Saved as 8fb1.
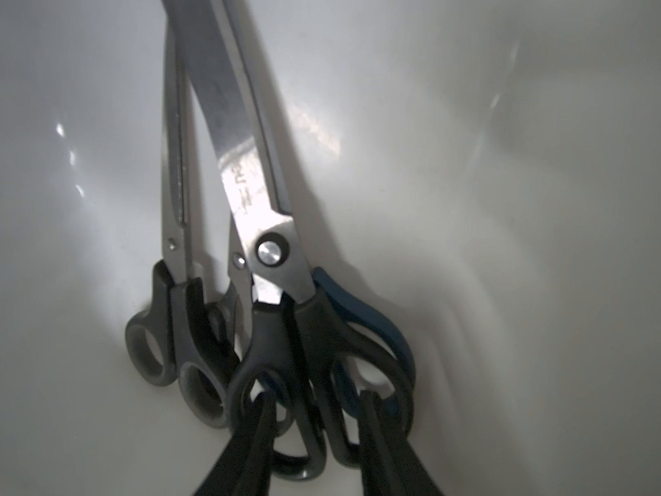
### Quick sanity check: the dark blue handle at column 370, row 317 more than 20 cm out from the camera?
no

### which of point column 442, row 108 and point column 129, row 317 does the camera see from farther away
point column 129, row 317

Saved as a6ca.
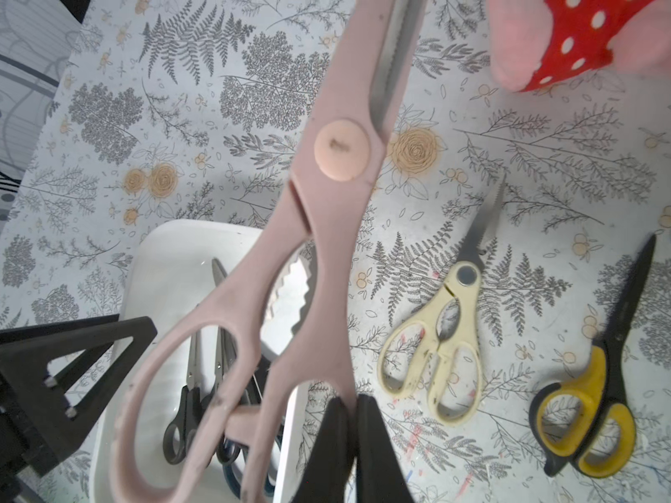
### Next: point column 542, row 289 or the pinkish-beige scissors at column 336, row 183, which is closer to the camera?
the pinkish-beige scissors at column 336, row 183

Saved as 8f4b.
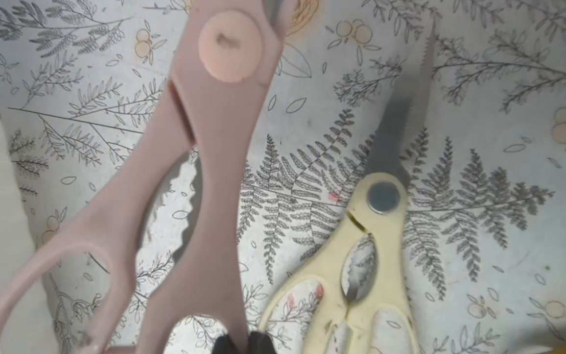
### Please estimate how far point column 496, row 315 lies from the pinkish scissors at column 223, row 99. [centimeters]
approx. 17.8 cm

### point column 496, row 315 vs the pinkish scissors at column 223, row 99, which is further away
point column 496, row 315

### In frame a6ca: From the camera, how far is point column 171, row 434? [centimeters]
approx. 28.9 cm

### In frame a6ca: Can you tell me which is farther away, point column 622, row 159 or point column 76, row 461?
point column 76, row 461

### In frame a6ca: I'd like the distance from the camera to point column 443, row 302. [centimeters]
approx. 23.0 cm

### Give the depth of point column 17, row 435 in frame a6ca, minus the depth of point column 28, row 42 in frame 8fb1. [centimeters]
7.3 cm

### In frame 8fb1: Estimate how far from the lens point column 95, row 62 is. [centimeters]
approx. 8.4 cm

